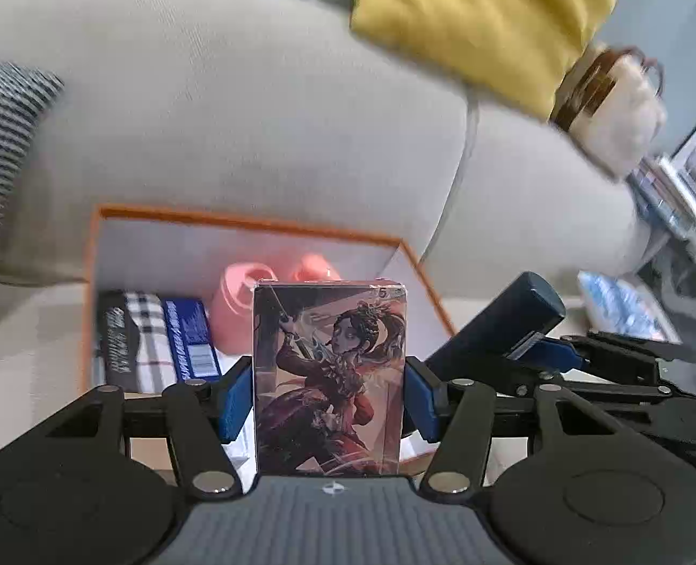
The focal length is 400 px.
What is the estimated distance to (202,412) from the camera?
0.084 m

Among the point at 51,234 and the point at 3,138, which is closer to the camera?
the point at 3,138

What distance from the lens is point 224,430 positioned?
0.093m

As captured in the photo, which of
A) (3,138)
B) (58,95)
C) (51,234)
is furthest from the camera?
(51,234)

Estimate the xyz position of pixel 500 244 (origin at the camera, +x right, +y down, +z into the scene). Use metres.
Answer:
(0.237, -0.058, 0.595)

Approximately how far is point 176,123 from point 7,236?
0.193 m

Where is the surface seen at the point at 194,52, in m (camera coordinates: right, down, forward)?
(-0.127, -0.191, 0.280)

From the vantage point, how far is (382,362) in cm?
12.6

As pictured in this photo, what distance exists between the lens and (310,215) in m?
0.412

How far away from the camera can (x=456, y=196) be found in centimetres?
50.3

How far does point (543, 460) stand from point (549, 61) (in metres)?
0.605

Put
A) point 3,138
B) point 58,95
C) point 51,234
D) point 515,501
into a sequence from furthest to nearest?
point 51,234 > point 58,95 > point 3,138 > point 515,501

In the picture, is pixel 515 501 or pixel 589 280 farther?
pixel 589 280

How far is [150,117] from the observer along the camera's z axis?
11.34 inches

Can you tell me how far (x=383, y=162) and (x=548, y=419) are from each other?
0.380 m

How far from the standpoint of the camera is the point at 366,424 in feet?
0.406

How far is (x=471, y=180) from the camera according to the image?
19.77 inches

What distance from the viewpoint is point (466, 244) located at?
558 mm

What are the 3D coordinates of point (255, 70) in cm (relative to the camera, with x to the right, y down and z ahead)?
(-8.0, -18.6, 31.3)

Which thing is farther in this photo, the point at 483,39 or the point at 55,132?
the point at 483,39

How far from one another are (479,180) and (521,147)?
0.099 m

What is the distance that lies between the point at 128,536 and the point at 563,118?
84.4 cm

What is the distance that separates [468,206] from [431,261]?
9.1 centimetres
